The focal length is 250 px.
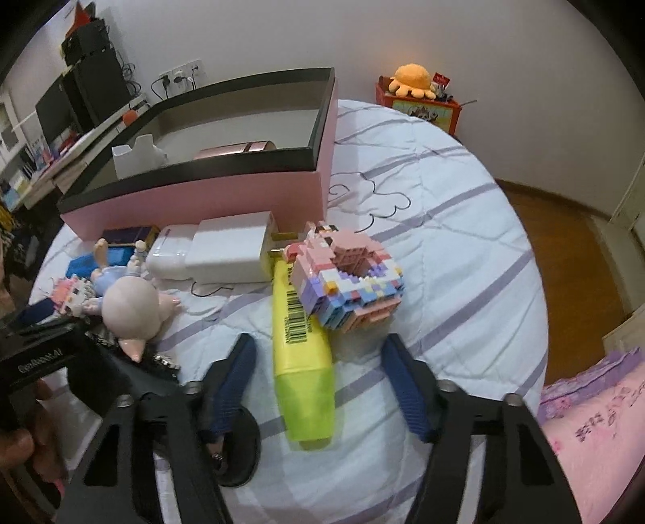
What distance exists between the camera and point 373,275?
11.4 cm

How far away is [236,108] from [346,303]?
1.087 ft

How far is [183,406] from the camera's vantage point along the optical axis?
6.4 cm

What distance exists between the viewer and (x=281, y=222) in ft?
0.49

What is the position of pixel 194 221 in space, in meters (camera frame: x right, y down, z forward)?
(-0.087, -0.039, 0.156)

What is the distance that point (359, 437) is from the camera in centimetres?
9.2

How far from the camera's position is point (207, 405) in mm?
69

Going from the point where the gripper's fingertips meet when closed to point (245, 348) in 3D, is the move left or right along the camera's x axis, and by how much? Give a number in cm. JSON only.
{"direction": "left", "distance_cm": 3.4}

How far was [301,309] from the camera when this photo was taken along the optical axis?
0.12 meters

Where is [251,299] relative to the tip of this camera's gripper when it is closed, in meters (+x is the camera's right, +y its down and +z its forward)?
(-0.038, -0.024, 0.005)

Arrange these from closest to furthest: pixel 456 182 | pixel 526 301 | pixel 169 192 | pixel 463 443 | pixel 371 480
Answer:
pixel 463 443, pixel 371 480, pixel 526 301, pixel 169 192, pixel 456 182

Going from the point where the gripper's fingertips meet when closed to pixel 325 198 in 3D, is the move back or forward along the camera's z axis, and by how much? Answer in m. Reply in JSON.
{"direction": "forward", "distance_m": 0.021}

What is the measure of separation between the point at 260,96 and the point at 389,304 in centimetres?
32.0

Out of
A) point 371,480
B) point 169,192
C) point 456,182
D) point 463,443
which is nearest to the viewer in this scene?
point 463,443

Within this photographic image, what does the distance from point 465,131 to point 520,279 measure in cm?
129.3

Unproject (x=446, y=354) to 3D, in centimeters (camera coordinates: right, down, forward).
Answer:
(6.4, 3.9, 10.8)

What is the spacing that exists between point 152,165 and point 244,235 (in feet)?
0.57

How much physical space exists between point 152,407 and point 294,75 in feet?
1.16

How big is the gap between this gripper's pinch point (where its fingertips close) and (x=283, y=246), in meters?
0.06

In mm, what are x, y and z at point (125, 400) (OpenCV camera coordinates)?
(-69, 45, 61)

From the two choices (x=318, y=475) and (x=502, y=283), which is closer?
(x=318, y=475)

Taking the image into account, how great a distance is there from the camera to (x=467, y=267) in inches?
5.22

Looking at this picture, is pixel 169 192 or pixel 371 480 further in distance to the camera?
pixel 169 192

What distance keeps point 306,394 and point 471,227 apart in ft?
0.49

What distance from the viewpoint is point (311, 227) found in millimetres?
132

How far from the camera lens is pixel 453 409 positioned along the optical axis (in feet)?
0.20

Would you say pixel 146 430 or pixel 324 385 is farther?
pixel 324 385
